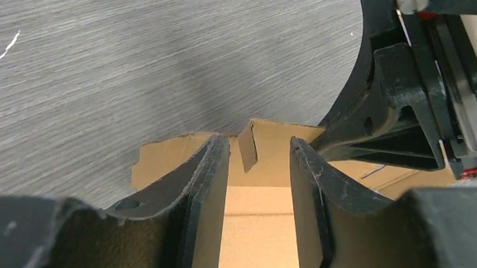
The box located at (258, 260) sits 15cm from the gripper's fingertips.
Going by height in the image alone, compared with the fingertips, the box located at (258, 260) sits lower.
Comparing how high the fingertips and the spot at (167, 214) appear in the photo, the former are higher.
